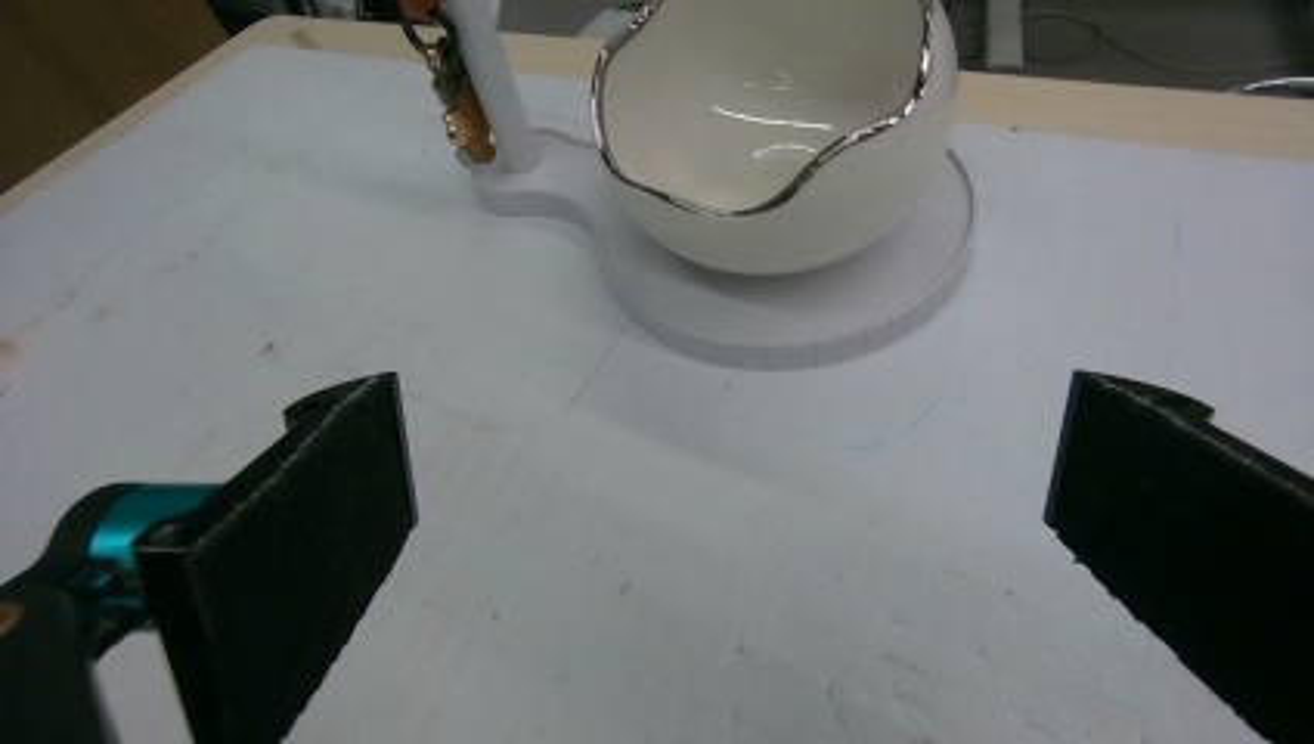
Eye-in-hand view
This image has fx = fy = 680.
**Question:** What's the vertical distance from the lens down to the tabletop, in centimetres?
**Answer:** 21.8 cm.

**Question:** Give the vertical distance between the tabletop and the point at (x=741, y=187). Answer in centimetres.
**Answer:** 2.3 cm.

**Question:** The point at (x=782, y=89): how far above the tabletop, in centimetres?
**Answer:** 5.2 cm.

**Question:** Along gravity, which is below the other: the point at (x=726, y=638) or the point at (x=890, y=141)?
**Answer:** The point at (x=726, y=638).

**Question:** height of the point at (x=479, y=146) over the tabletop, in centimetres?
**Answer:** 3.1 cm.

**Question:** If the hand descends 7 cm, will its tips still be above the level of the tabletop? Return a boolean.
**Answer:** True.

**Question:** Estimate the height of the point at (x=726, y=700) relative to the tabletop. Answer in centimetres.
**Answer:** 0.0 cm.

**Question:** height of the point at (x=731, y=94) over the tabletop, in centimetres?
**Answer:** 5.4 cm.

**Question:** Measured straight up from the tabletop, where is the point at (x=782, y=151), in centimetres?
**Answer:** 3.1 cm.

